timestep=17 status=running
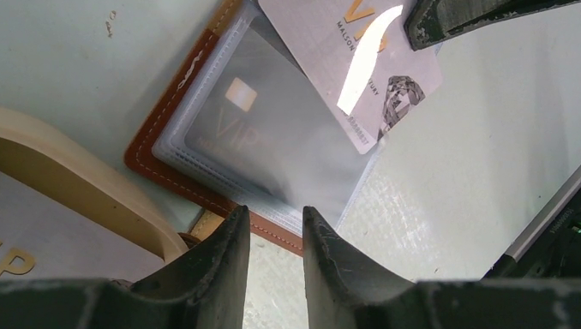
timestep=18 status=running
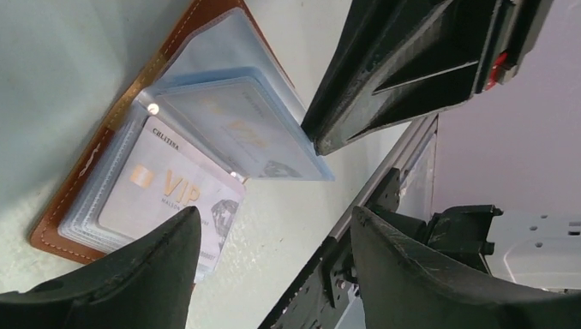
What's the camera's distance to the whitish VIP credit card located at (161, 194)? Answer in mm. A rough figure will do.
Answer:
176
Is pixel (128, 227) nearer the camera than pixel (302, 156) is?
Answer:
yes
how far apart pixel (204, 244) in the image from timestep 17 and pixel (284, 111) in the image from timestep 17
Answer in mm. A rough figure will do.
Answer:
65
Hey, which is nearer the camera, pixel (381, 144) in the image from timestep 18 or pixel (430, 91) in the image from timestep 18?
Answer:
pixel (430, 91) in the image from timestep 18
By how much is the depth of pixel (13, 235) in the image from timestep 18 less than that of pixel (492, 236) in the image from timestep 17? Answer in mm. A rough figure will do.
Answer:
150
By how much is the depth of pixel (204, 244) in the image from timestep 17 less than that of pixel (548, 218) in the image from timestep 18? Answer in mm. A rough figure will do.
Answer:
238
